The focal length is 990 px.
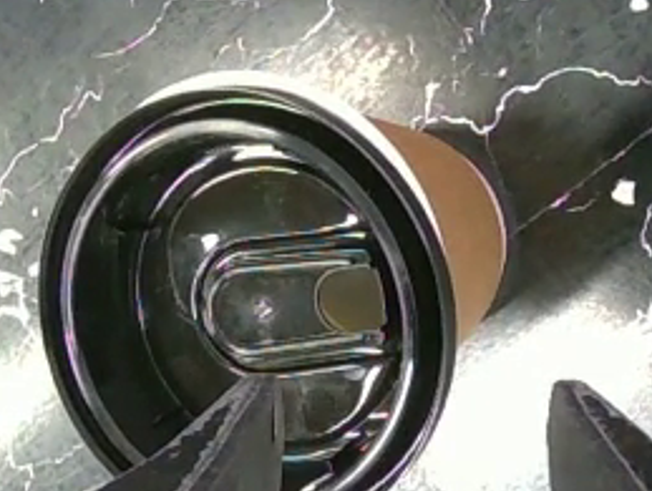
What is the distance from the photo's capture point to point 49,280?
0.678 feet

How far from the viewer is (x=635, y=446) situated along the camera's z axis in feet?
0.355

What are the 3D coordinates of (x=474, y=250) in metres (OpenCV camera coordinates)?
(0.036, 0.001, 0.234)

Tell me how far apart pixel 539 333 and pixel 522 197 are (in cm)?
3.8

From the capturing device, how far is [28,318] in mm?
350

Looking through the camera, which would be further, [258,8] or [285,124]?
[258,8]

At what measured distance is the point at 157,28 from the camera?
1.027ft

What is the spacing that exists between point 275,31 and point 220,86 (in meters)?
0.108

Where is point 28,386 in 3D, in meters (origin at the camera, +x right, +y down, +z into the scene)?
(-0.103, 0.049, 0.354)

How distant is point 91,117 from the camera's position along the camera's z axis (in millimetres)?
328

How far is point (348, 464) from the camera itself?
0.190 m

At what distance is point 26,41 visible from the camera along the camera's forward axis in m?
0.336

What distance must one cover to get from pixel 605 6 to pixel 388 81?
2.51 inches

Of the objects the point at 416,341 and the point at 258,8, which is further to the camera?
the point at 258,8

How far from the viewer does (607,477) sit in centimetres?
10.0

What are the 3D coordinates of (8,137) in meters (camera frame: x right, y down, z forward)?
(-0.106, -0.036, 0.344)

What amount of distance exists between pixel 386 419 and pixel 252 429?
0.066 meters

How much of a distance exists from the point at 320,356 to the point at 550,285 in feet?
0.314

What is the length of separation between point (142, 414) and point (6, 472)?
17.5cm

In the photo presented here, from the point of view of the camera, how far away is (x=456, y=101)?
27.3cm
